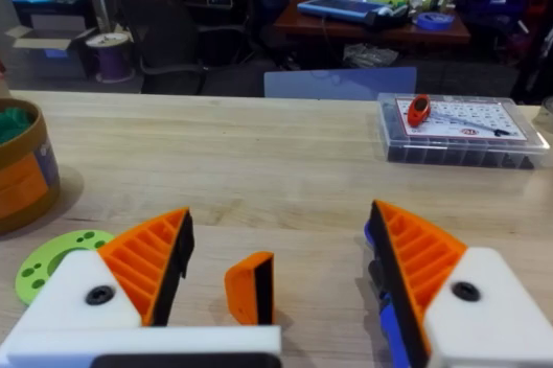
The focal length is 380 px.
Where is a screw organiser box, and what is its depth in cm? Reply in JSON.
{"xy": [477, 132], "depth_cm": 49.1}
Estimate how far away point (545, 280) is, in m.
0.354
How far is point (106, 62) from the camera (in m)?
2.890
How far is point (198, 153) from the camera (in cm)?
52.0
